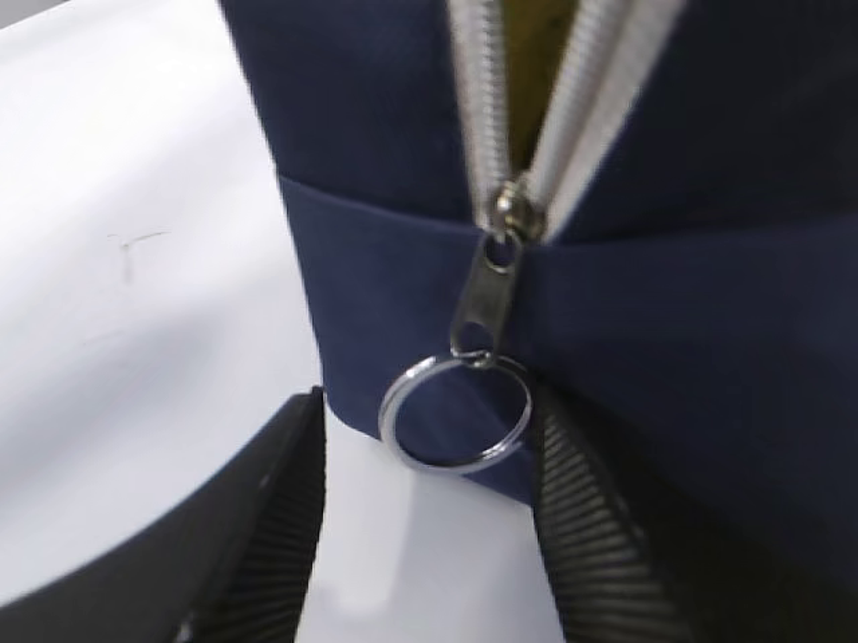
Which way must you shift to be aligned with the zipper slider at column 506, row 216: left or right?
Right.
